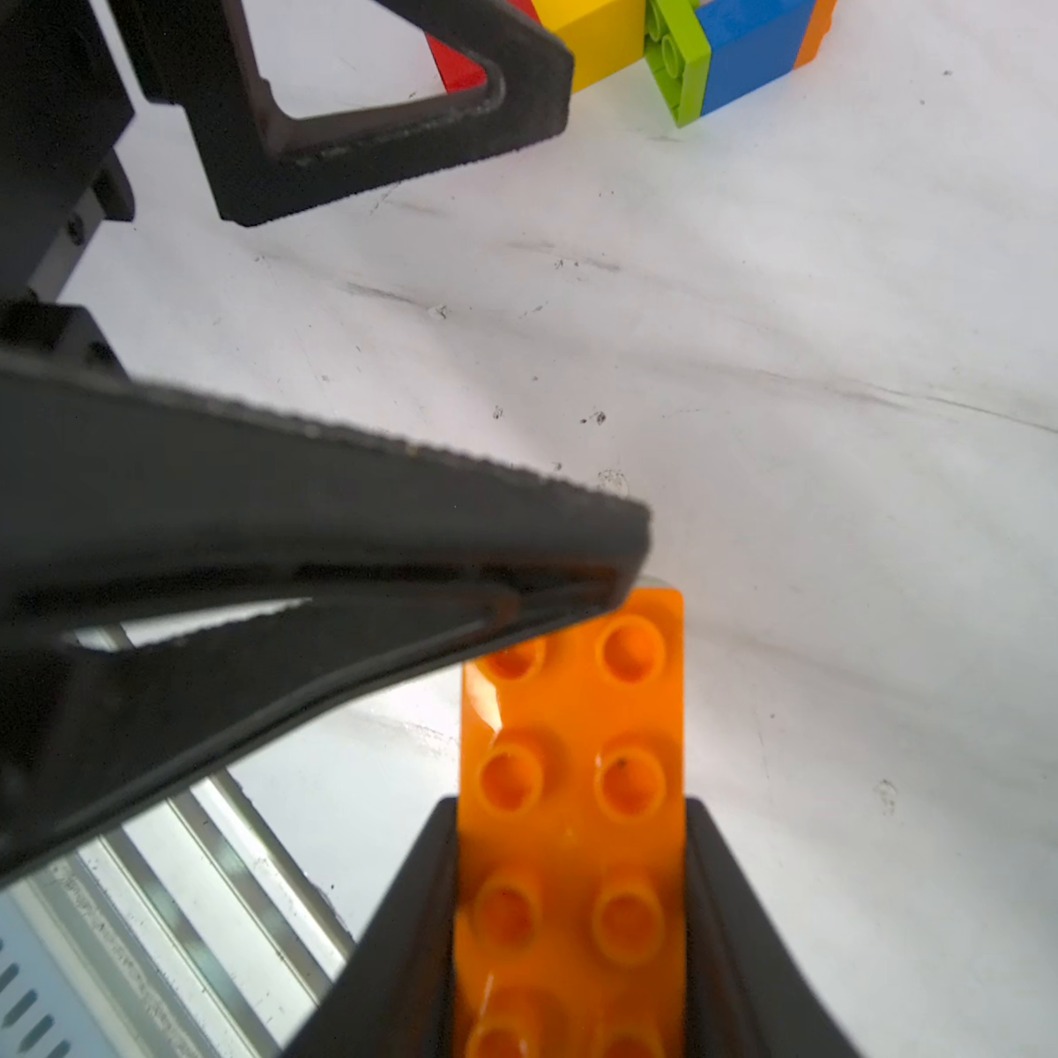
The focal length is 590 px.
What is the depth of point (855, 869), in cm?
20.4
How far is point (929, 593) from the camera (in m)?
0.21
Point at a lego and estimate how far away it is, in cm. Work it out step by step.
Pixel: (572, 809)
Edge pixels: (458, 823), (685, 823)
Span in the image = 685 - 458 = 227 px
True span ≈ 3.0 cm
Distance from the camera = focal length * true span / span in the image = 590 * 3.0 / 227 = 7.8 cm
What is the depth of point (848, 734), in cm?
20.8
